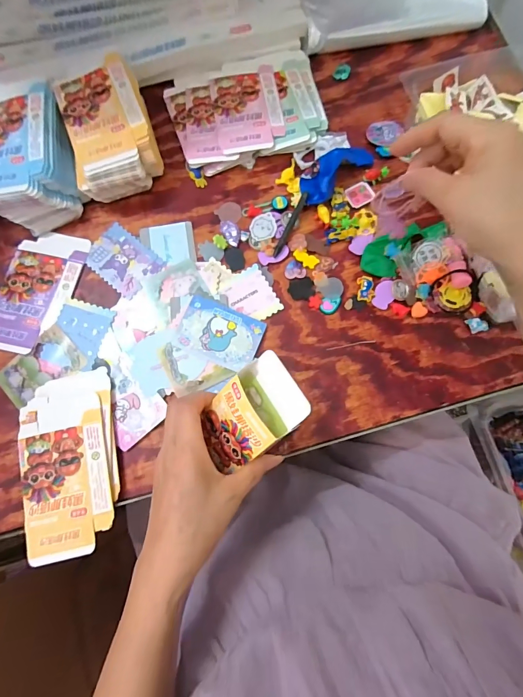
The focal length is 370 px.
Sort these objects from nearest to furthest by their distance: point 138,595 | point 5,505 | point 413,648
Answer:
point 413,648 → point 138,595 → point 5,505

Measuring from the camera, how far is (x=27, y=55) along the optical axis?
44.1 cm

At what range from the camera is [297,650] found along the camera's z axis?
0.716ft

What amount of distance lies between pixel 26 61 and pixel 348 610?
0.663 metres

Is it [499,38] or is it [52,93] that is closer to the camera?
[52,93]

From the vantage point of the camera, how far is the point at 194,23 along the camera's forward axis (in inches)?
18.39

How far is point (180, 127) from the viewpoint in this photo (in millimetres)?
464

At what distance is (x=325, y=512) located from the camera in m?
0.391

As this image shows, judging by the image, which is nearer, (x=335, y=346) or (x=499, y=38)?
(x=335, y=346)

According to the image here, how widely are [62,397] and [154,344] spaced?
10.8cm

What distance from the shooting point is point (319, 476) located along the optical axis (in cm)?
46.3

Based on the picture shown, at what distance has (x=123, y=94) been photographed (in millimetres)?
412

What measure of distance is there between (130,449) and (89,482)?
0.153 feet

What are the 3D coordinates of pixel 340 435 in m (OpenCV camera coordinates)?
(0.083, 0.091, 0.382)

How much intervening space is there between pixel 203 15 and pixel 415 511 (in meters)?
0.646

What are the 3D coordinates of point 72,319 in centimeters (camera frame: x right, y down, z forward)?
(-21.3, -3.3, 41.5)

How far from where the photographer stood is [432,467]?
0.430 m

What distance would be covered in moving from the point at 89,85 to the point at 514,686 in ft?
2.005

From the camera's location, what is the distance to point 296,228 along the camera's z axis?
1.443ft

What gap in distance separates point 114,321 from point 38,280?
0.106 m

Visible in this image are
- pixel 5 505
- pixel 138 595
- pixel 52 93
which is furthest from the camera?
pixel 52 93

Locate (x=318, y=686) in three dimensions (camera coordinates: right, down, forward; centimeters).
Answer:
(3.1, 18.2, 19.8)

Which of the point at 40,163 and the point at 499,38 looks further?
the point at 499,38
